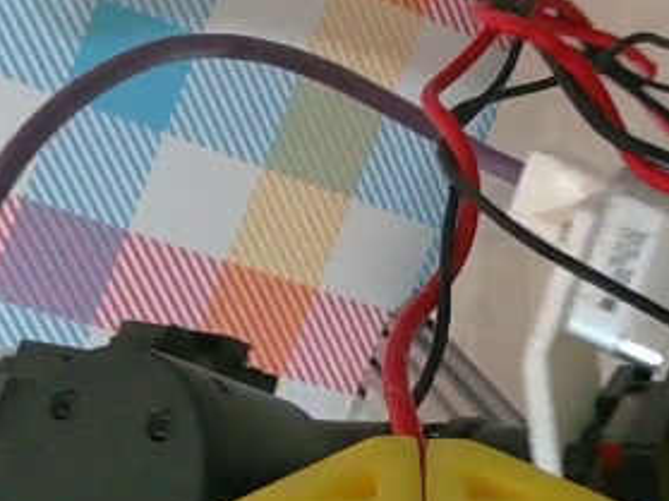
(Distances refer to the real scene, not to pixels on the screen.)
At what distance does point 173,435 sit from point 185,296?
636 mm

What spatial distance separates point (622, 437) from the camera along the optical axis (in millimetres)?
223

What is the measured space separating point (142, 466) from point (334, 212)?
64.7cm

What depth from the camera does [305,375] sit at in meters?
0.880

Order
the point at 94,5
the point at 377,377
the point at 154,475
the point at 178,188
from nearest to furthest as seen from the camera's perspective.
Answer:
the point at 154,475 → the point at 94,5 → the point at 178,188 → the point at 377,377

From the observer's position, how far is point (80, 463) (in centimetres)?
21.1

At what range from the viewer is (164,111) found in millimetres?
786

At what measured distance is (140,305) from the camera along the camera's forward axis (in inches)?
32.48

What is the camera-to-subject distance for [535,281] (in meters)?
0.654

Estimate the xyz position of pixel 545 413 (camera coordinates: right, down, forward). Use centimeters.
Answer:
(4.8, 3.6, 21.5)

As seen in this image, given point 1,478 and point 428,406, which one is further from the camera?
point 428,406

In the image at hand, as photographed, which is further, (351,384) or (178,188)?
(351,384)

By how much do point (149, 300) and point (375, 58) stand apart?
0.284 metres

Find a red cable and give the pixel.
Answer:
(545, 37)

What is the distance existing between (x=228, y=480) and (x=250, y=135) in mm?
625

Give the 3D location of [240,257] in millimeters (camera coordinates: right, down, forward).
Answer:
(-80, 5, 835)

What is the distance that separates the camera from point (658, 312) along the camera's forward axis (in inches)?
7.94

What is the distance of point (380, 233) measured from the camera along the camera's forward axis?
861mm
